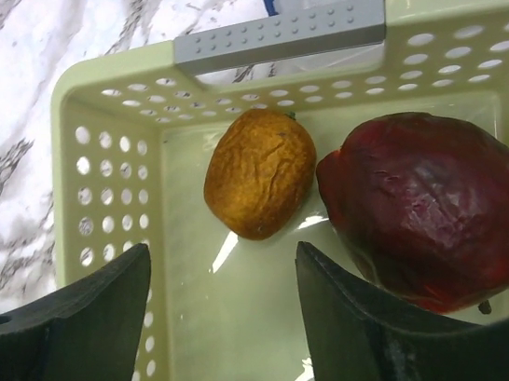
How wide is the grey studded bar from the gripper's point of view?
For the grey studded bar, the width is 1.5 centimeters.

Okay, the pale yellow-green lattice basket versus the grey studded bar: which one's closer to the camera?
When the pale yellow-green lattice basket and the grey studded bar are compared by distance to the camera, the closer is the grey studded bar.

The grey studded bar — real length?
End to end, the grey studded bar spans about 7.7 centimeters.

